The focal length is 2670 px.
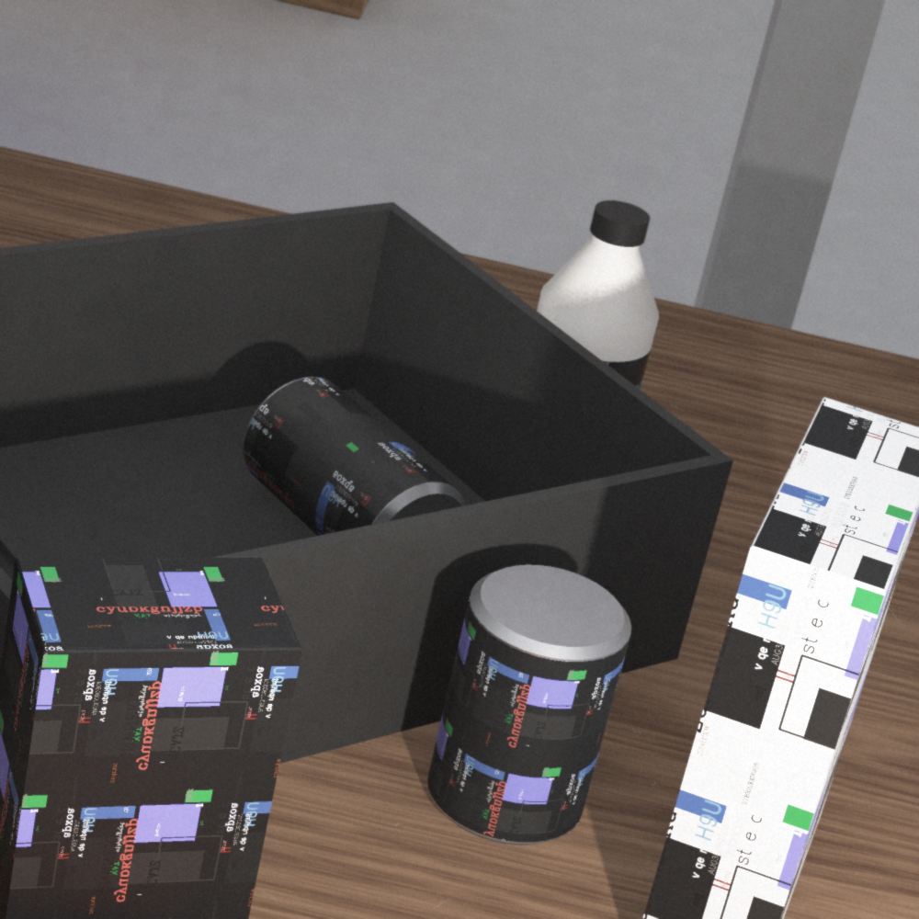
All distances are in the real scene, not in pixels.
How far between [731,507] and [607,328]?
0.174m

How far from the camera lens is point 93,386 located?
57.06 inches

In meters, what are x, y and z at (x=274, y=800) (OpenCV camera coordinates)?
(-0.084, 0.155, 1.214)

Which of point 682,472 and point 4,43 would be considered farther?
point 4,43

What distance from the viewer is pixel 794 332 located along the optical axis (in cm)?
176.7

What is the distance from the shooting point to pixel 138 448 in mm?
1461

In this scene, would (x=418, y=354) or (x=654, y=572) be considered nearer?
(x=654, y=572)

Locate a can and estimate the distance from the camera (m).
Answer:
(337, 461), 1.374 m

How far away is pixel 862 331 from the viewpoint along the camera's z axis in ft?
12.432

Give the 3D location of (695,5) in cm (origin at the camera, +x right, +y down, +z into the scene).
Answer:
(43.3, -83.5, 490.7)

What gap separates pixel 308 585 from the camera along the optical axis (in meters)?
1.189

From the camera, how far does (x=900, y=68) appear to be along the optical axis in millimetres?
4821

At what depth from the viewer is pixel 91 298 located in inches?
55.81

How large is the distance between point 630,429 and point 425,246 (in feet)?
0.623

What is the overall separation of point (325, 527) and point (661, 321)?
1.433 feet

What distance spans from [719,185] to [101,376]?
280.6 centimetres

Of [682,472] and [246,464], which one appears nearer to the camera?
[682,472]

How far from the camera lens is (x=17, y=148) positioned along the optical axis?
3.769 meters
